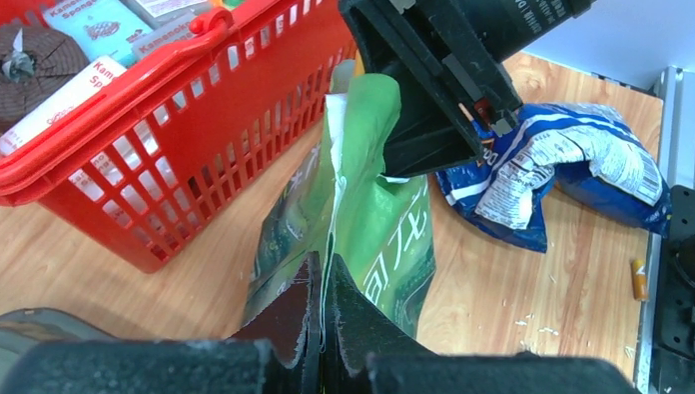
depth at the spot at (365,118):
17 cm.
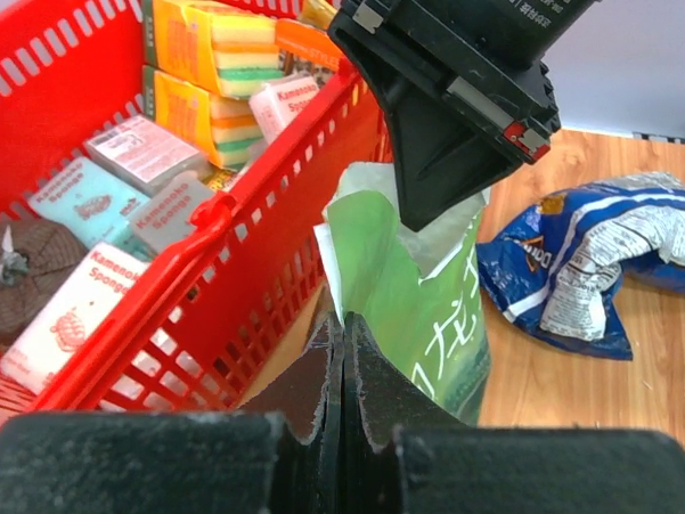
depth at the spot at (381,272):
19 cm.
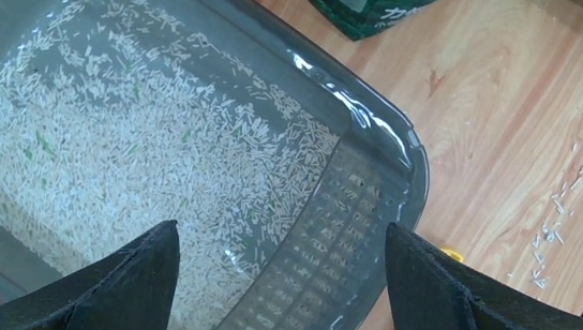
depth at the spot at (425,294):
11 cm.
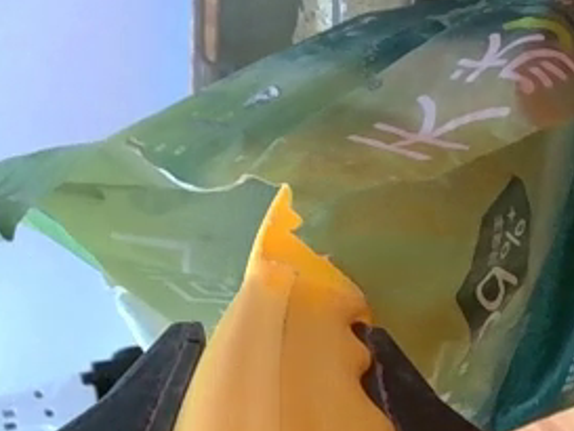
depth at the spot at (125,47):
94 cm.
